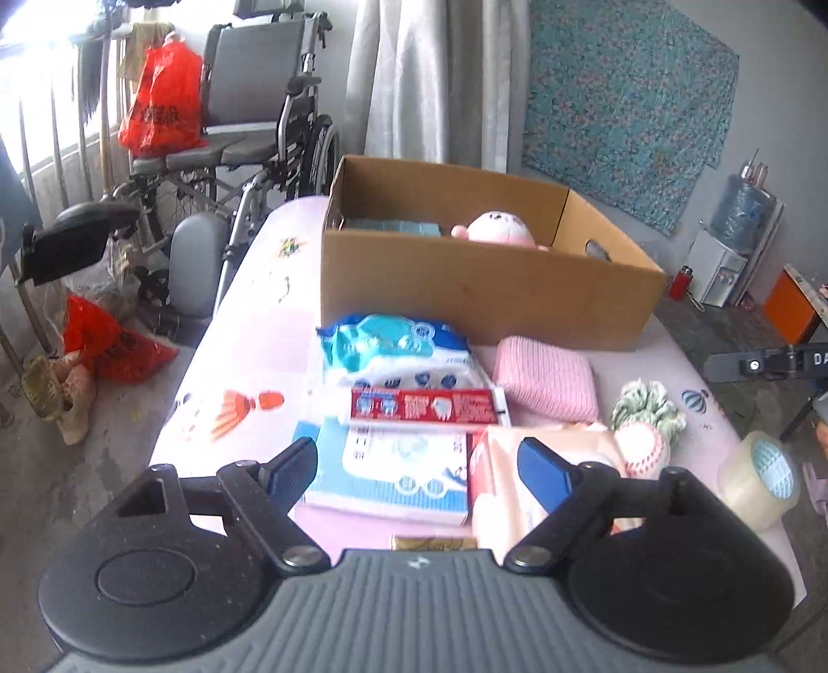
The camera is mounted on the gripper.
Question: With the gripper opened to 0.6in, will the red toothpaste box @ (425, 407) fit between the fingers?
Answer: no

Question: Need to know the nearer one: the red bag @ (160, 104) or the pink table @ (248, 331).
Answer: the pink table

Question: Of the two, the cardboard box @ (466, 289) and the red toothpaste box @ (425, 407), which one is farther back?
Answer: the cardboard box

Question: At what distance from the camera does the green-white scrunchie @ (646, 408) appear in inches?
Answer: 12.5in

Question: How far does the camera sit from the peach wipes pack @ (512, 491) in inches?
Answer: 8.6in

